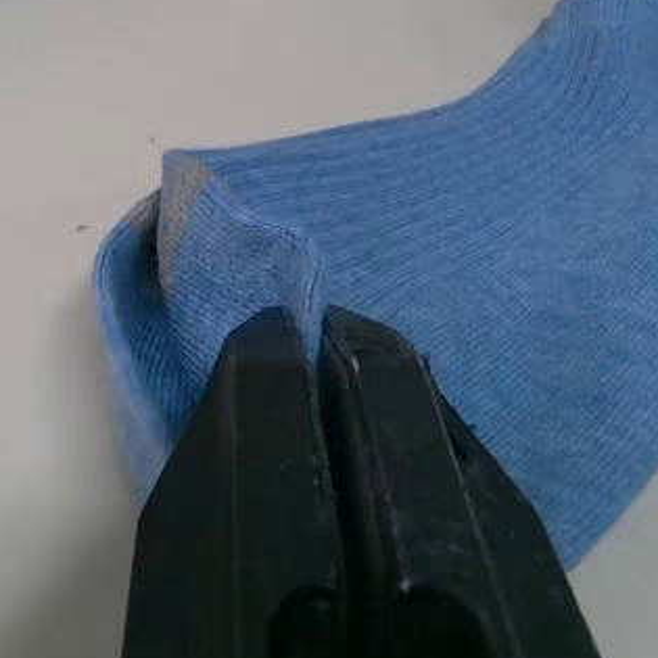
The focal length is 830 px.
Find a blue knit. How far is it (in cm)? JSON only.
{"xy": [579, 232], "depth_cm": 15.8}
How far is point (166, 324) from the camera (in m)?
0.12
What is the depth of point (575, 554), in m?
0.11
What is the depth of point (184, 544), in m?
0.06
